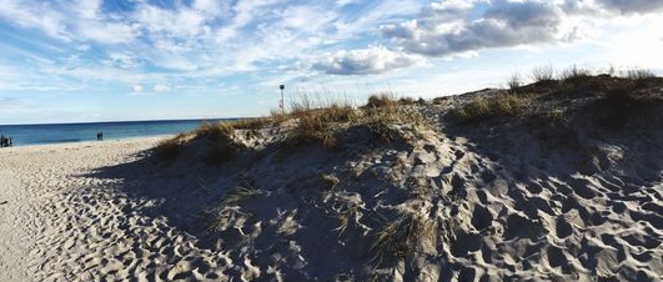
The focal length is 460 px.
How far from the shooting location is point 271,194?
8.65 metres

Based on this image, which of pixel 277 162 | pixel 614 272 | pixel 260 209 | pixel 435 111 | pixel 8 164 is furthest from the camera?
pixel 8 164

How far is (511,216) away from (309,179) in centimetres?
372

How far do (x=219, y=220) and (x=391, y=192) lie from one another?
3.04 metres

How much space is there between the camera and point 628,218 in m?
6.34

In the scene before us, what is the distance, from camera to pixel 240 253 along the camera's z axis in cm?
692

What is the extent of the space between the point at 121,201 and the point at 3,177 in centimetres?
868

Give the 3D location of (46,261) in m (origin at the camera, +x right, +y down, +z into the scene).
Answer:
(-4.46, 1.89, 7.40)

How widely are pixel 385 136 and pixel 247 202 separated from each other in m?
3.00

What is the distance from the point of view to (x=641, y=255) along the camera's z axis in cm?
548

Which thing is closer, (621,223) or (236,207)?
(621,223)

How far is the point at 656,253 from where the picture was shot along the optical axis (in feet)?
17.9

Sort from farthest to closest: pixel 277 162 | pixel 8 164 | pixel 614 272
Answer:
1. pixel 8 164
2. pixel 277 162
3. pixel 614 272

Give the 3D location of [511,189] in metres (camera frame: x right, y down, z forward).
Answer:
(2.87, 0.77, 7.34)

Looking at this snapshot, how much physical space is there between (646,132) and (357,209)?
612cm

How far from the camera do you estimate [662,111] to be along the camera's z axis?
9.48 meters

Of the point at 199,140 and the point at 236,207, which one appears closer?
the point at 236,207

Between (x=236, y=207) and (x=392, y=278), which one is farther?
(x=236, y=207)

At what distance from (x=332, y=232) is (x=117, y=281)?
10.1 ft

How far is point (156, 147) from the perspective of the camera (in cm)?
1518

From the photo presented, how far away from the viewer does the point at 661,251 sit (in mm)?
5496

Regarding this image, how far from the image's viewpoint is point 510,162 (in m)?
8.27

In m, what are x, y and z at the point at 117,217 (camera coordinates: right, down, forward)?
(-4.30, 1.55, 9.47)
